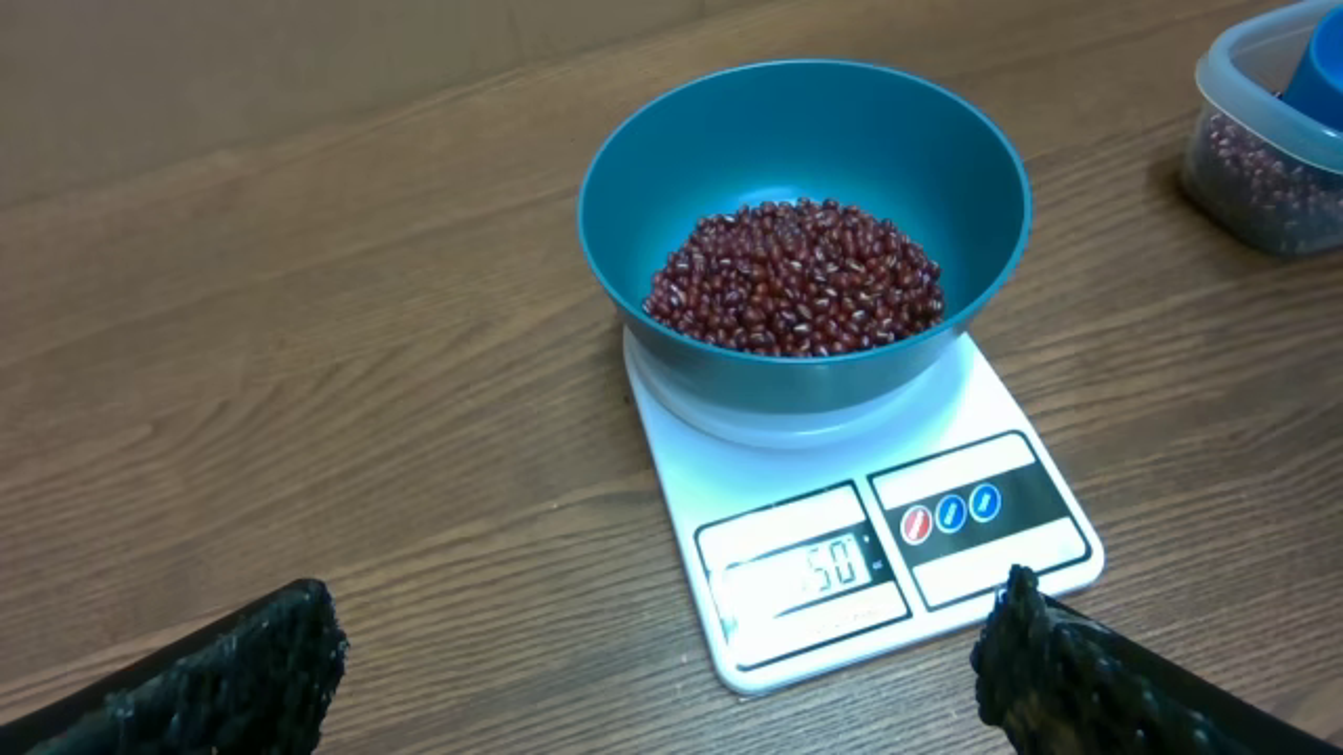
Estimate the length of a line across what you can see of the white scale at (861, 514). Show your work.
Real size: about 15.3 cm
Edges: (671, 521), (1018, 407)
Size in the image = sqrt((1018 - 671)^2 + (521 - 407)^2) = 365 px
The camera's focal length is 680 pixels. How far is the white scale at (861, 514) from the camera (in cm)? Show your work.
Depth = focal length * real size / size in the image = 680 * 15.3 / 365 = 28.5 cm
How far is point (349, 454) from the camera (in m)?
0.34
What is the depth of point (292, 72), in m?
0.49
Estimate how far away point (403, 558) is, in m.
0.30
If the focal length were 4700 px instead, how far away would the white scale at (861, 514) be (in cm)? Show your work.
Depth = focal length * real size / size in the image = 4700 * 15.3 / 365 = 197.0 cm
